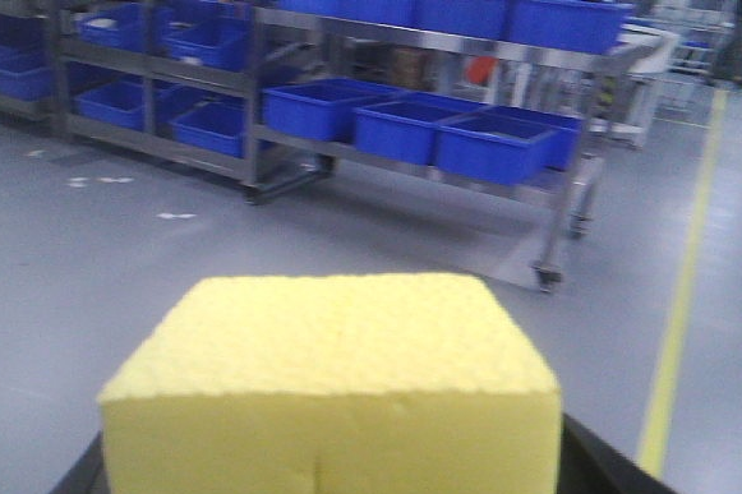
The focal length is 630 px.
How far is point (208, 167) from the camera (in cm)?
306.9
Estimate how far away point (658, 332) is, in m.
2.155
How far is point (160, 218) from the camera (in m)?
2.711
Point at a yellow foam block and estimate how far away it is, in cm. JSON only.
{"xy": [333, 447], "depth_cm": 7.6}
